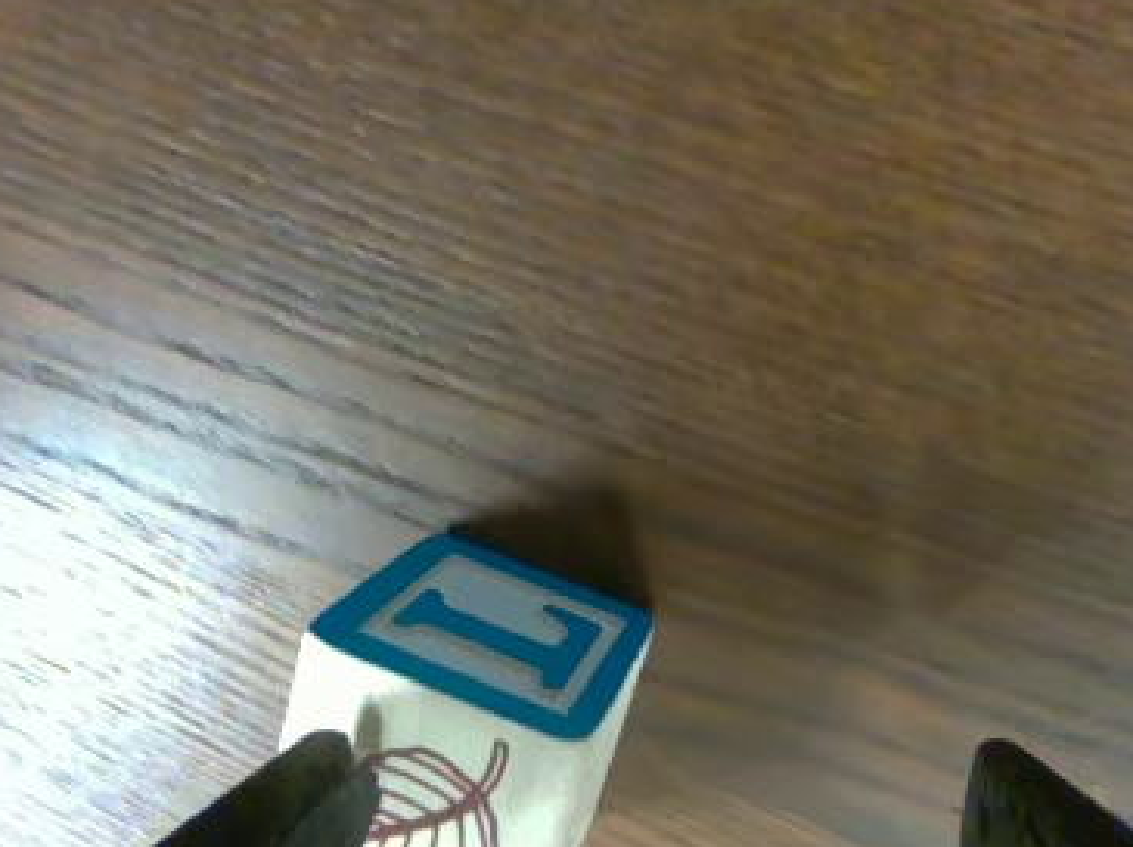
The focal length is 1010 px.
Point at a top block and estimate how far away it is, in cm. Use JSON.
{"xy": [504, 637], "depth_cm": 10.5}
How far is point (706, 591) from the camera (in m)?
0.118
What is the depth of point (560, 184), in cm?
11.3
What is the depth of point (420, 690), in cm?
9.3
